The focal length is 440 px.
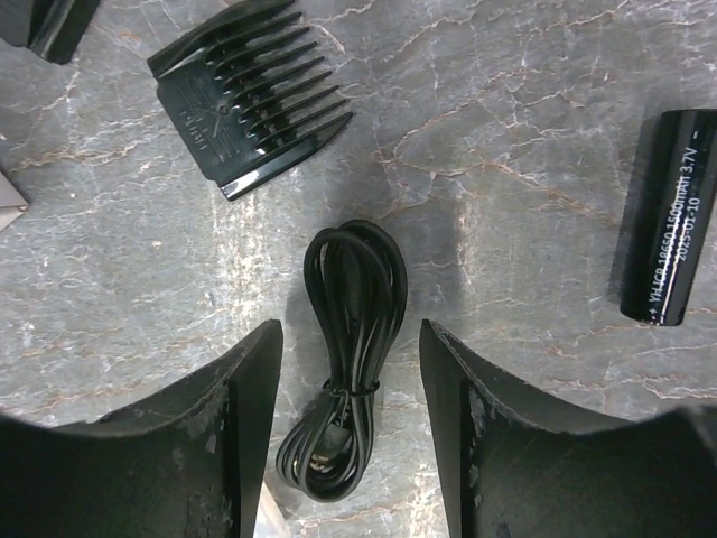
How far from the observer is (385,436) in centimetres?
17.3

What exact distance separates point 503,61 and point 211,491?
5.49 inches

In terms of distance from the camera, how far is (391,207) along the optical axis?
150 mm

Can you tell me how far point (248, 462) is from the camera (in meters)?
0.100

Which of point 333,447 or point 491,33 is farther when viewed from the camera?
point 333,447

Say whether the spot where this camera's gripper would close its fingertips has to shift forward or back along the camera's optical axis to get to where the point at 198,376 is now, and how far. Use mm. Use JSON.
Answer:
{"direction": "back", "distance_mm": 53}

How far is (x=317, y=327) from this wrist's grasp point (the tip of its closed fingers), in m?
0.018

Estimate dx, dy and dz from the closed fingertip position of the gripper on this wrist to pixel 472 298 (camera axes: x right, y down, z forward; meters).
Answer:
(0.043, -0.011, 0.008)

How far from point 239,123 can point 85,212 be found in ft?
0.225

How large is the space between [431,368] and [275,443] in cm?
8.6

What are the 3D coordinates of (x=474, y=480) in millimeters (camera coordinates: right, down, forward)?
(22, 40, 83)

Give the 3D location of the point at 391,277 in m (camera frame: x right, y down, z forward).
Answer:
(0.011, 0.002, 0.140)

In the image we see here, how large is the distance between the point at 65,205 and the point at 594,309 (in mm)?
193

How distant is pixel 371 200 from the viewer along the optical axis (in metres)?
0.149

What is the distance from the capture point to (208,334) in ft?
0.543

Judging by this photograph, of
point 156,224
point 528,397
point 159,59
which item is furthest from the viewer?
point 156,224

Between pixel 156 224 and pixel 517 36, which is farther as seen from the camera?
pixel 156 224

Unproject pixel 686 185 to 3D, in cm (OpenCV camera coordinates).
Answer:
(9.7, -2.5, 12.7)

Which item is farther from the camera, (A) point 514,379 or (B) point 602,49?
(B) point 602,49

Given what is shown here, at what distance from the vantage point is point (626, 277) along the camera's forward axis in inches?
5.79

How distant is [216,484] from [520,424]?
0.053 meters

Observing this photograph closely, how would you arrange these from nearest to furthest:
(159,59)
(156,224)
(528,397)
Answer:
(528,397)
(159,59)
(156,224)

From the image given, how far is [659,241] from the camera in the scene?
0.438 ft

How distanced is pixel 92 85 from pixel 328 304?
0.351ft

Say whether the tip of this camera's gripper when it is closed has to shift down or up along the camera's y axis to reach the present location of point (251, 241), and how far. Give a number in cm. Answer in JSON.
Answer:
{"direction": "up", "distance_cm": 3.1}

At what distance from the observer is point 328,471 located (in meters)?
0.168

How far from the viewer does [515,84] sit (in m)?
0.137
